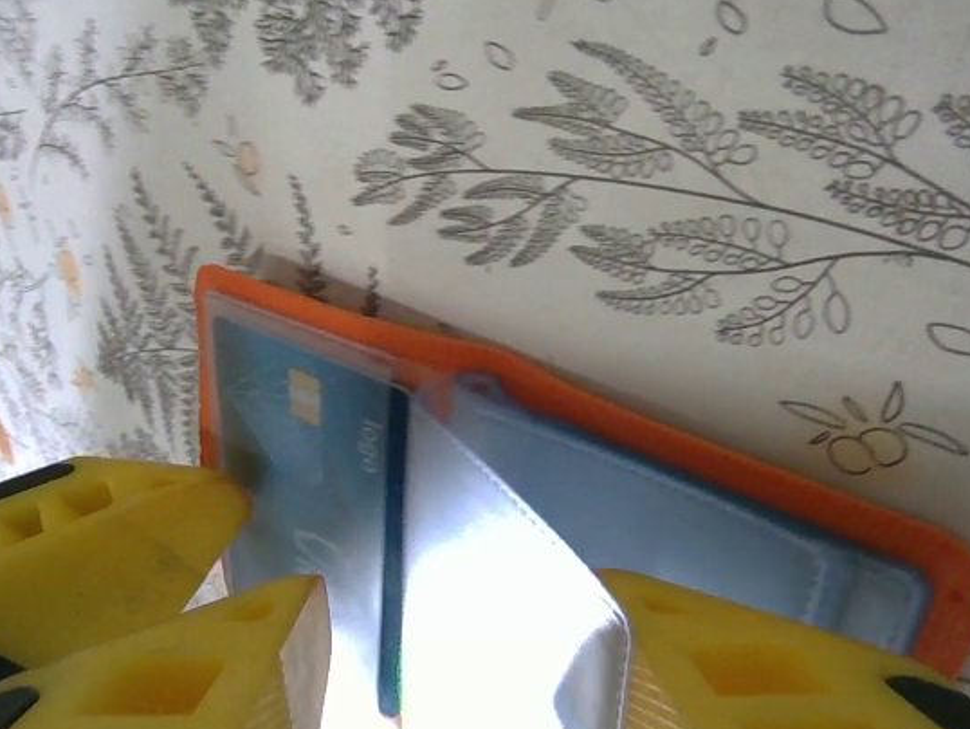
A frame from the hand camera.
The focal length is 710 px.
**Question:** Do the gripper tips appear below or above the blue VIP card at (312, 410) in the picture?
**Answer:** Below

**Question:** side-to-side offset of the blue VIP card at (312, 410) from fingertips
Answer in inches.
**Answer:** Left by 1.1 in

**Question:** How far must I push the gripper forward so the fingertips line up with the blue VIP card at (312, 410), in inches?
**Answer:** 2.0 in

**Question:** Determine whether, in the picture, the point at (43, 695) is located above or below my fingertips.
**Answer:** Below

